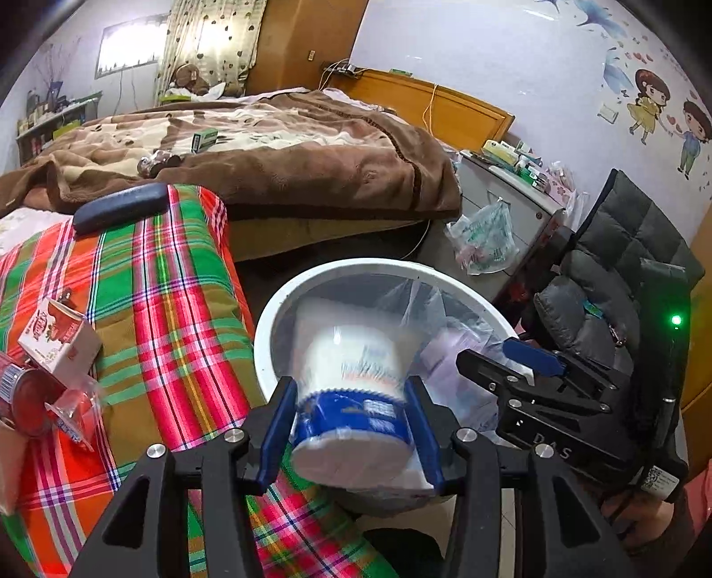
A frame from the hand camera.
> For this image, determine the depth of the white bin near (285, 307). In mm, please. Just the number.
228
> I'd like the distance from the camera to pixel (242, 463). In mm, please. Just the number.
68
